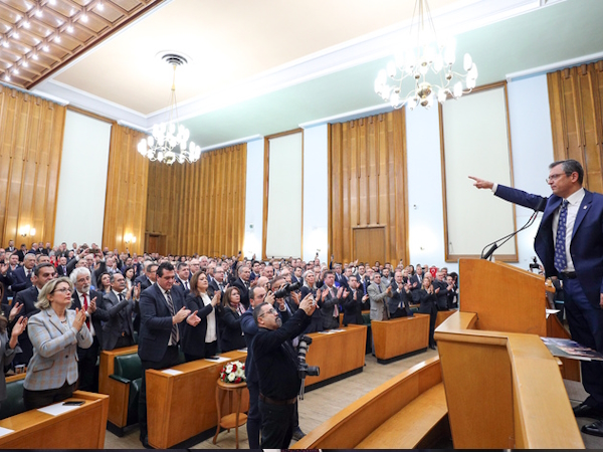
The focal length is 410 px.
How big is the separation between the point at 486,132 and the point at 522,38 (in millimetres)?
2298

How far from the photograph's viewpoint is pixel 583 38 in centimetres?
853

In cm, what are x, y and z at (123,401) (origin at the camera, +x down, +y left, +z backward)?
(144, 147, -323)

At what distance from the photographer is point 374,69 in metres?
9.48

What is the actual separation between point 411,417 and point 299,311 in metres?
0.93

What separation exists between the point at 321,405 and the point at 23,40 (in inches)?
378

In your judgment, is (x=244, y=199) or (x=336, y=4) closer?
(x=336, y=4)

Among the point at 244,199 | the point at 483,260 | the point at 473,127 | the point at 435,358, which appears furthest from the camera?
the point at 244,199

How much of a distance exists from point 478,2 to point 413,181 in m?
4.39

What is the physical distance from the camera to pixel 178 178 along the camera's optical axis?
16.1 meters

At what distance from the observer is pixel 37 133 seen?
1052 centimetres

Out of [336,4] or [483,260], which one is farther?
[336,4]

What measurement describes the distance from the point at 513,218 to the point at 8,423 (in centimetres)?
1013

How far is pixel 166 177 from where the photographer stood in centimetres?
1590

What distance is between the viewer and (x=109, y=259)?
6091mm

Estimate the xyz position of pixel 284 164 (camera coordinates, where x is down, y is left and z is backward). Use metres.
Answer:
(-2.05, 0.58, -13.45)

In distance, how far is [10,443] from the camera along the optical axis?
5.89ft

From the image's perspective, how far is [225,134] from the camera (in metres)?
13.9

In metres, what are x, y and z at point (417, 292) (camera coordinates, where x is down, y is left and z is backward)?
(1.15, -1.97, -7.14)

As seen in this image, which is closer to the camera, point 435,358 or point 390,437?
point 390,437

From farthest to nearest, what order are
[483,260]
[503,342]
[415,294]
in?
[415,294]
[483,260]
[503,342]

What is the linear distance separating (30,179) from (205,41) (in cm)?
599

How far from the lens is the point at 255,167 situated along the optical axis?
1408cm
